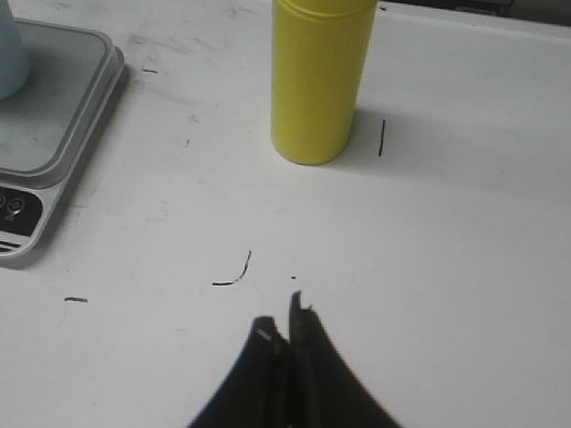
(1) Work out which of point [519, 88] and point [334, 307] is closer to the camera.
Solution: point [334, 307]
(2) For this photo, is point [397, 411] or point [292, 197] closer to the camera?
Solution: point [397, 411]
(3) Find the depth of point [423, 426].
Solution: around 0.327 metres
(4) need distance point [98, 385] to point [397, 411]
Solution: around 0.184 metres
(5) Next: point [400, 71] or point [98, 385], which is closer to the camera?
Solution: point [98, 385]
